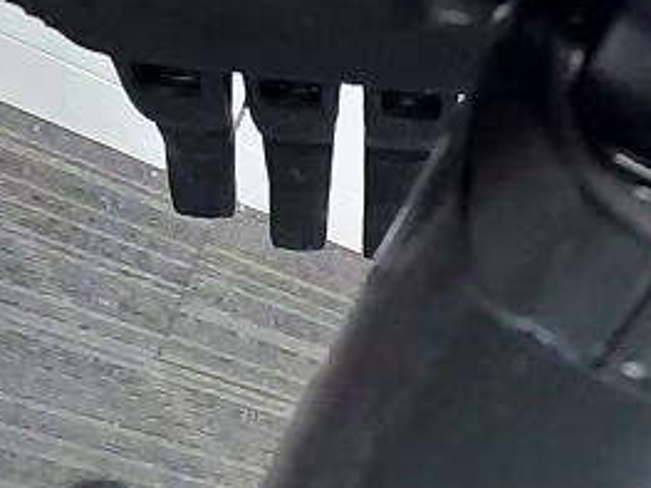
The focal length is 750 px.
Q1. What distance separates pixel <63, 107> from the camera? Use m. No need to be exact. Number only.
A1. 0.64

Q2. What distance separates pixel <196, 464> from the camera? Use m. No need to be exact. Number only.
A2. 0.63

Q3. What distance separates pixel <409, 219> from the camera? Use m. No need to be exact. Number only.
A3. 0.06

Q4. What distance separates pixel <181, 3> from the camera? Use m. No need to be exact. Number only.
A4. 0.07

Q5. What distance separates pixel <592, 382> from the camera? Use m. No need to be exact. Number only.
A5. 0.05

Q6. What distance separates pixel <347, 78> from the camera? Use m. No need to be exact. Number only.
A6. 0.08

